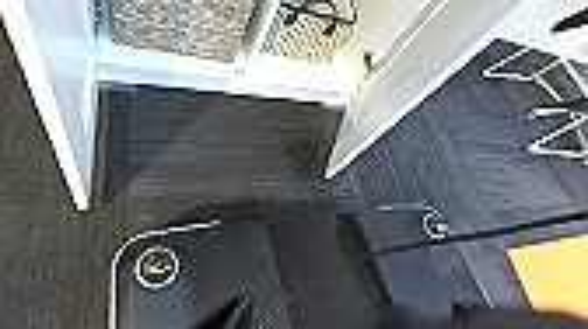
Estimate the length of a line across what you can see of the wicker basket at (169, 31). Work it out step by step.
Physical span ≈ 30.9 cm
Edge pixels: (113, 31), (243, 31)
Span in the image = 243 - 113 = 130 px
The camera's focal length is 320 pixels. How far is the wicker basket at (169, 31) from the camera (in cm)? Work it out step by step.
Distance from the camera = focal length × physical span / span in the image = 320 × 30.9 / 130 = 76.1 cm
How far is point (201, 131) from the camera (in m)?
0.88
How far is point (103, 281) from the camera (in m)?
0.63
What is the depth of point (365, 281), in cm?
57.9
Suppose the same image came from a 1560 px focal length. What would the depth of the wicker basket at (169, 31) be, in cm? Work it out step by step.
Distance from the camera = focal length × physical span / span in the image = 1560 × 30.9 / 130 = 370.8 cm
